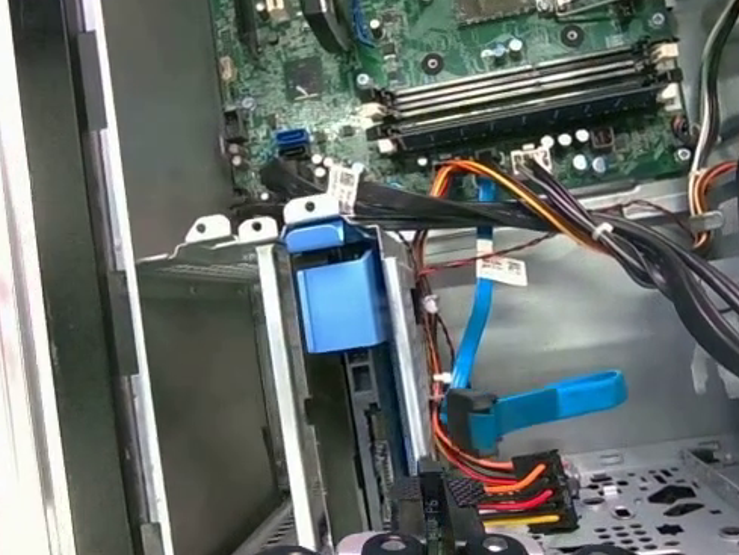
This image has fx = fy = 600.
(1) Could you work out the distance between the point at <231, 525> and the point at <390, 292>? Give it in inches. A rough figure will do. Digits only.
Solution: 6
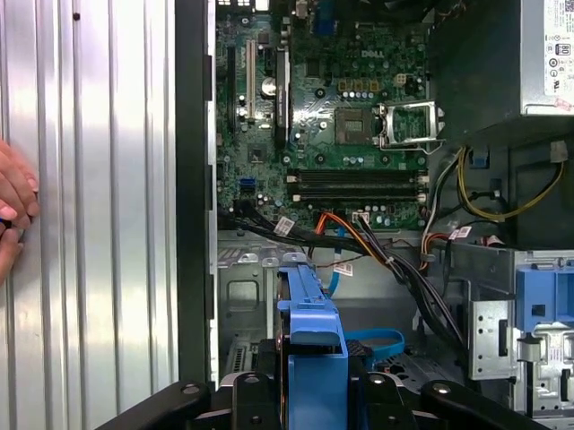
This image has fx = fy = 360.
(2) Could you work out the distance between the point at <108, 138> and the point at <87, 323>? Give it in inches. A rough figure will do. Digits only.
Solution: 9
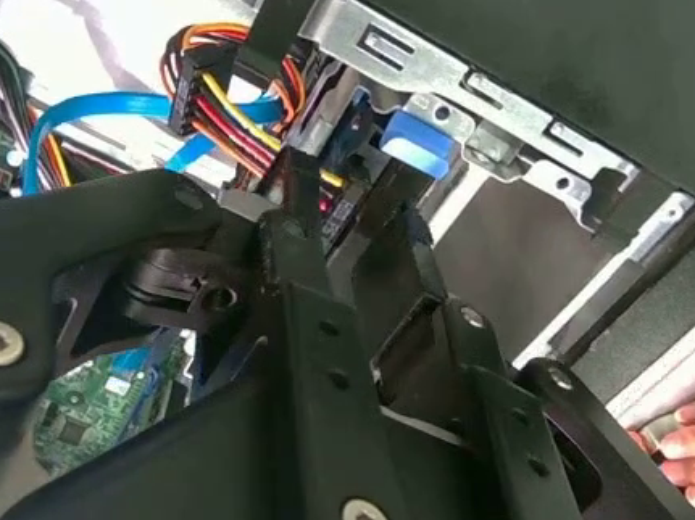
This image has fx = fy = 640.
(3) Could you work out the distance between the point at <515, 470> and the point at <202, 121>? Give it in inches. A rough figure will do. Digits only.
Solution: 5
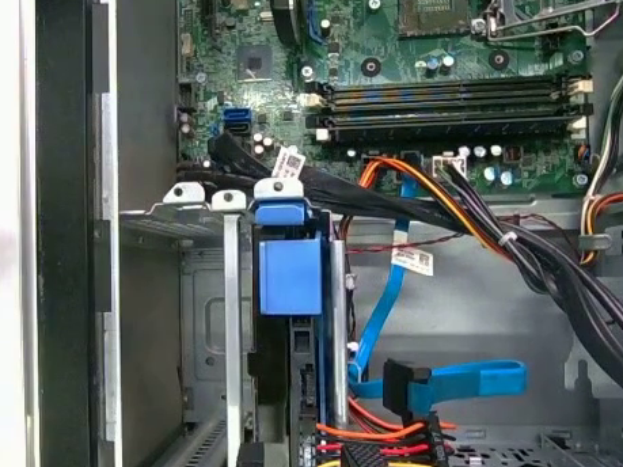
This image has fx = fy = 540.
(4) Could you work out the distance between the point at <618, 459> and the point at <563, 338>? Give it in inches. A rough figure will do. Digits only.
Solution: 3
